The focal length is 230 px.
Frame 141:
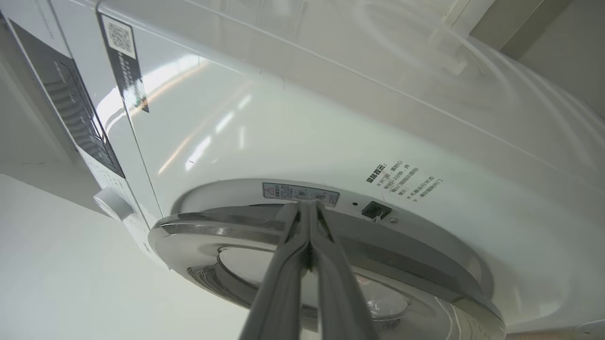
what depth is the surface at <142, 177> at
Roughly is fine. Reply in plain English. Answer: 27 centimetres.
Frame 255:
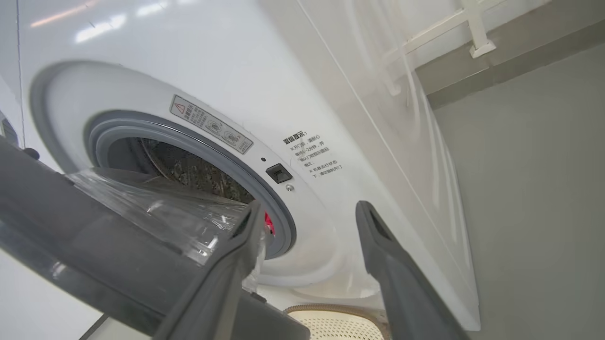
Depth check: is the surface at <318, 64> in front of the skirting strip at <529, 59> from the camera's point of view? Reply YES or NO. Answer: YES
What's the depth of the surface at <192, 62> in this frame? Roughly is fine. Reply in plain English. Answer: Maybe 16 centimetres.
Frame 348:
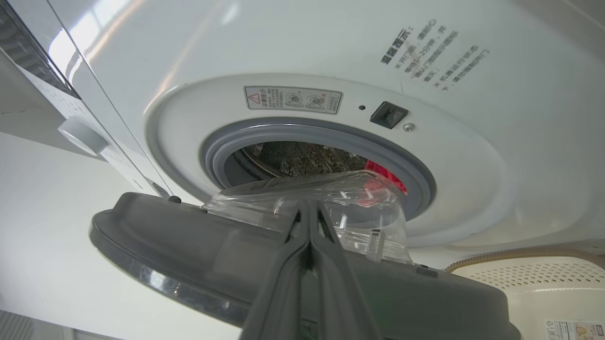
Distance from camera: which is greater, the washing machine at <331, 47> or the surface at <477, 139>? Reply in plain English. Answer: The surface at <477, 139> is farther.
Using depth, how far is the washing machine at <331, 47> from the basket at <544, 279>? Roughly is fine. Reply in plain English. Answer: 56 centimetres or so.
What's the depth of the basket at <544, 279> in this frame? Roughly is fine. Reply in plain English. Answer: Around 40 centimetres.
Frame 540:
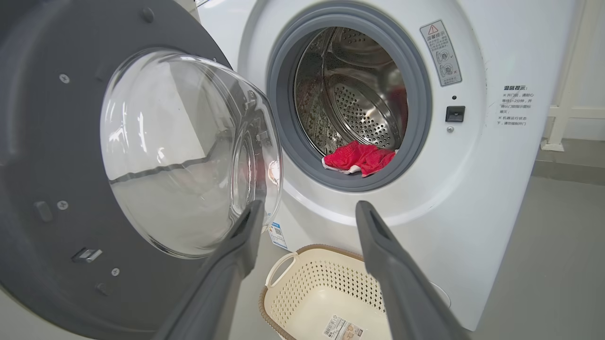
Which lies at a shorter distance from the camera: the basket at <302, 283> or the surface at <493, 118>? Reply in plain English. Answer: Closer: the surface at <493, 118>
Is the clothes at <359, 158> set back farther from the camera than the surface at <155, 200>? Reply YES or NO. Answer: YES
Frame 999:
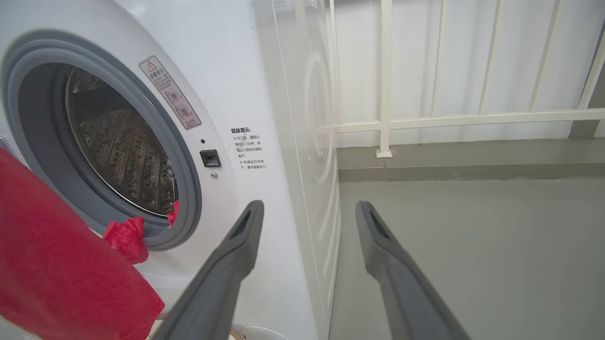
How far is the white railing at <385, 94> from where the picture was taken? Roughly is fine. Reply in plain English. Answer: The white railing at <385, 94> sits about 103 centimetres away.
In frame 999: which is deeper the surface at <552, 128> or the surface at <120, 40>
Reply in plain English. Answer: The more distant is the surface at <552, 128>.
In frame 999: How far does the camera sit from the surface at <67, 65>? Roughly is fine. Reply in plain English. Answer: About 34 centimetres from the camera.
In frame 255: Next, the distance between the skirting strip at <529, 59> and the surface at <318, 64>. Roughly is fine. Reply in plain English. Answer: ~98 centimetres
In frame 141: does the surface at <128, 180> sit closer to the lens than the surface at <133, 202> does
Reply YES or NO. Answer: YES
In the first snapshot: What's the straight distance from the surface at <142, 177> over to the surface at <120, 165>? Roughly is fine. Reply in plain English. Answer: approx 3 centimetres
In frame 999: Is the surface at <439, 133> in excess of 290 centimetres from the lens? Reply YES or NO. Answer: NO
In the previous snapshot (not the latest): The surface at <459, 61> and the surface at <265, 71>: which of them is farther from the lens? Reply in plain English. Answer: The surface at <265, 71> is further.
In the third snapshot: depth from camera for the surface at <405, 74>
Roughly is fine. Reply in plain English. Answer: Depth: 13 centimetres.
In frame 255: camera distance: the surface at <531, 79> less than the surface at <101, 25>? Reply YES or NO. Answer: NO
